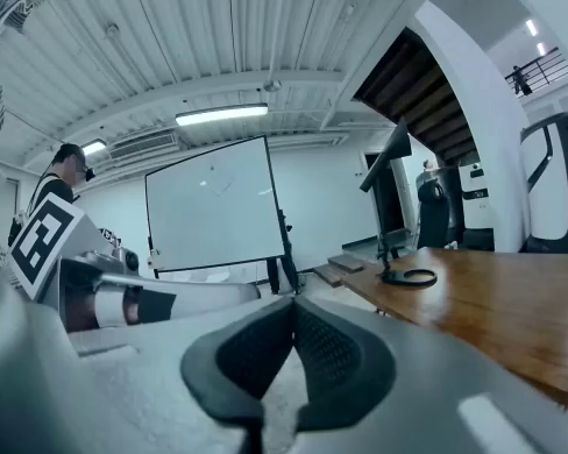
> Distance of pixel (x=180, y=107) from the lens (cm)? Round it. Tell me briefly.
The camera is 200 centimetres from pixel (x=180, y=107).
> hey which is further back, pixel (x=192, y=213) or pixel (x=171, y=157)
Tell me briefly.
Pixel (x=171, y=157) sits farther back.
> In this picture, how far from the camera is pixel (x=305, y=128) (cm)? Round it. Tell me briefly.
Maybe 322 centimetres.
> Please give distance of pixel (x=192, y=213) from pixel (x=206, y=97). I need it in cm. Round it. Tell me briefly.
Just about 181 centimetres.
> Is pixel (x=343, y=172) at less than 900 centimetres from the camera? (Y/N)
Y
> Quick one: depth of pixel (x=206, y=97) (cm)? Round it. Tell me briefly.
About 195 centimetres.
